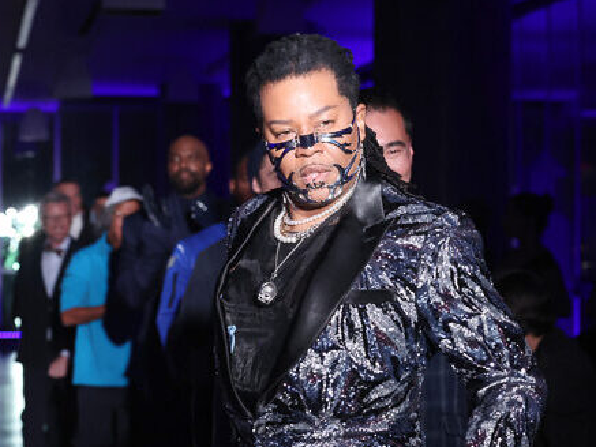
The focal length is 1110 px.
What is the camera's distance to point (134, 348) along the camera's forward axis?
4.72m

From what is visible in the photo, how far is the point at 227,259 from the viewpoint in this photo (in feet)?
5.95

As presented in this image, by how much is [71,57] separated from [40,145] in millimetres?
8046

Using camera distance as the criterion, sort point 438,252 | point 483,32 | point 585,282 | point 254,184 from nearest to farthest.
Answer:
point 438,252, point 254,184, point 483,32, point 585,282

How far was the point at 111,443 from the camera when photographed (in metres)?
4.73

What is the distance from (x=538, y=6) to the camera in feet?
28.3

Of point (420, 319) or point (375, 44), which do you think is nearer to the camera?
point (420, 319)

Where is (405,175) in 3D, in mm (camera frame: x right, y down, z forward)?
(245, -110, 2526)

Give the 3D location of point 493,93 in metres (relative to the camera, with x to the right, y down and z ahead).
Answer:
(0.95, -0.63, 5.38)

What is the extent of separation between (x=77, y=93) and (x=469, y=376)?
8.03 meters

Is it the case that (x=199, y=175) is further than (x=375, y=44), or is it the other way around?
(x=375, y=44)

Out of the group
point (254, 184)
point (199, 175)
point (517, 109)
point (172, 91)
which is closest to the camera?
point (254, 184)

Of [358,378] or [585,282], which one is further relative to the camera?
[585,282]

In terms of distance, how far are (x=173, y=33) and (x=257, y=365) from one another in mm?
11060

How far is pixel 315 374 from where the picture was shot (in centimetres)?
155

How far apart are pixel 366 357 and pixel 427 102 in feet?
12.9

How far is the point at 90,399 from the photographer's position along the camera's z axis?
4721mm

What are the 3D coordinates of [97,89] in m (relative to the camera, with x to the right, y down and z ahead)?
(-3.09, -2.07, 17.12)

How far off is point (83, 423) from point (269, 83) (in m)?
3.37

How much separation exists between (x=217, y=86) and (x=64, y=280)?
34.6 ft

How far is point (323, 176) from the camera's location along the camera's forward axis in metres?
1.62

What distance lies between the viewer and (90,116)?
56.8ft

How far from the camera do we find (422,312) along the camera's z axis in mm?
1522
